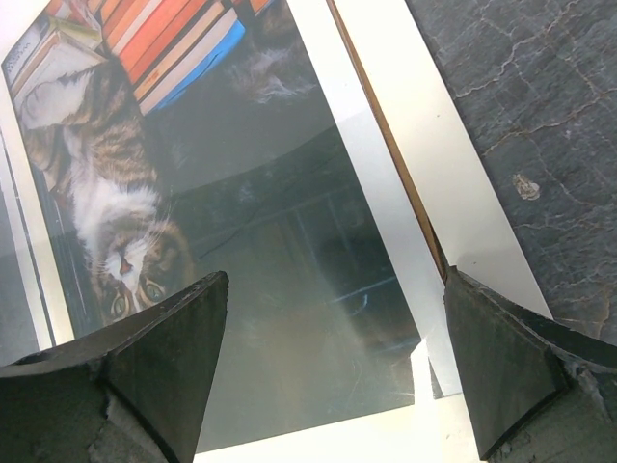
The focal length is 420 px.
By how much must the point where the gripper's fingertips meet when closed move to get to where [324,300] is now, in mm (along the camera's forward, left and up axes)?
(30, 2, -12)

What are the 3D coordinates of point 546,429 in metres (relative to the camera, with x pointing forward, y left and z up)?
(0.072, -0.043, -0.036)

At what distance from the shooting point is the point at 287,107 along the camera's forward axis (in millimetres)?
187

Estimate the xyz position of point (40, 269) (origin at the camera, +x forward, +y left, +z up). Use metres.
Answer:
(0.313, 0.193, -0.028)

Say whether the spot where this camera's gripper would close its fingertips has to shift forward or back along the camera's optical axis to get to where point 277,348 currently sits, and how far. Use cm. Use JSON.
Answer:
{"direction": "forward", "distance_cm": 4.5}

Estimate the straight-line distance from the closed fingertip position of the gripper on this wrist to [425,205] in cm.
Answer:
4.4

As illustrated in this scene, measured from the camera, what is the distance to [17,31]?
32.1 centimetres

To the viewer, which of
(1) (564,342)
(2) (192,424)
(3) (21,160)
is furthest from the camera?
(3) (21,160)

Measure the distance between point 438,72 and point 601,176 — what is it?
6.5 centimetres

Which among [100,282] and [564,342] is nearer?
[564,342]

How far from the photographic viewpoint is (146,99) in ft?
0.79

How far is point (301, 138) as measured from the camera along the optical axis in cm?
18.4

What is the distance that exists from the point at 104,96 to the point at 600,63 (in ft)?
0.85

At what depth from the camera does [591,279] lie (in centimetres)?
12.4

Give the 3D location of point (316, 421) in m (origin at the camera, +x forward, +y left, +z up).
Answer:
(0.183, -0.004, -0.083)

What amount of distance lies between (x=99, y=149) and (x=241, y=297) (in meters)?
0.14

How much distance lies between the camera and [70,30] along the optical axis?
0.28m

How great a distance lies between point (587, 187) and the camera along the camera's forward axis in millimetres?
125

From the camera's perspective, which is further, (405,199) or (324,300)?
(324,300)

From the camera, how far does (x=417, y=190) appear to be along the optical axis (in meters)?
0.15

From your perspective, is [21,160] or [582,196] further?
[21,160]

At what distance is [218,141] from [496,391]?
0.17 metres

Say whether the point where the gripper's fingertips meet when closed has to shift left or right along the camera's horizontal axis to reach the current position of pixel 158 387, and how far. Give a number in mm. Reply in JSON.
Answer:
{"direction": "left", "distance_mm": 42}

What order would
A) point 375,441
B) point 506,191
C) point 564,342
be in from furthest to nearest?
point 375,441 → point 506,191 → point 564,342

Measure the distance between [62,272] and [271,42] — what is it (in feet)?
0.71

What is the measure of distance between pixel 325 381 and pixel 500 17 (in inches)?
6.14

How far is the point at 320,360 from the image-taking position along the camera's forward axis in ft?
0.59
